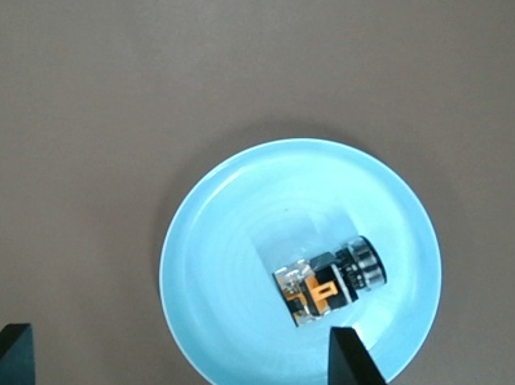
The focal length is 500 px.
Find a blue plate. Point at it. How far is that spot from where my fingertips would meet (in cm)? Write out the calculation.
Where the fingertips would meet: at (180, 353), depth ~ 16.4 cm
Blue plate: at (287, 200), depth ~ 34.2 cm
Forward = object depth - fingertip depth = 34.2 - 16.4 = 17.8 cm
Right of the fingertips ~ 6.2 cm
Down from the fingertips ~ -3.7 cm
Total distance = sqrt(forward**2 + right**2 + down**2) = sqrt(17.8**2 + 6.2**2 + (-3.7)**2) = 19.2 cm
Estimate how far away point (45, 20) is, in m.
0.338
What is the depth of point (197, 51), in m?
0.339
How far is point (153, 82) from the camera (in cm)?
34.1
